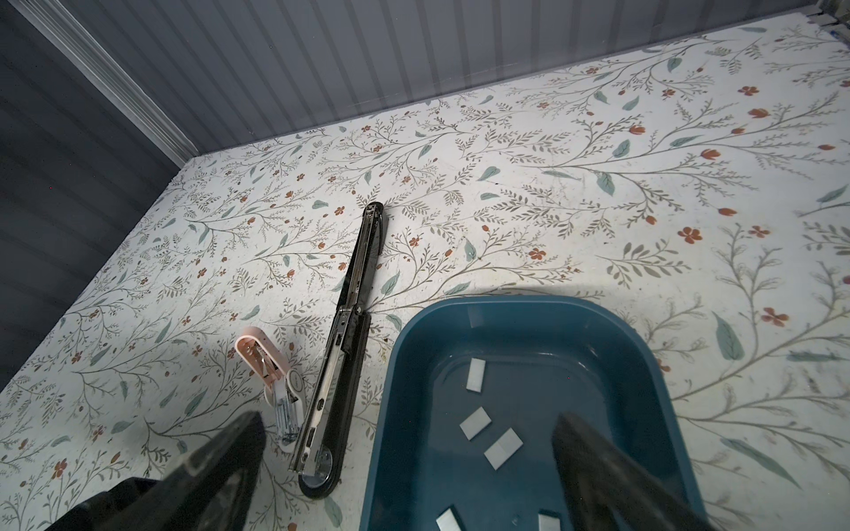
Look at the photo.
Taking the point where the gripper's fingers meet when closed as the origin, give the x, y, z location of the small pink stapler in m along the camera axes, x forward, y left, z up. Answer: (0.191, 0.143, -0.033)
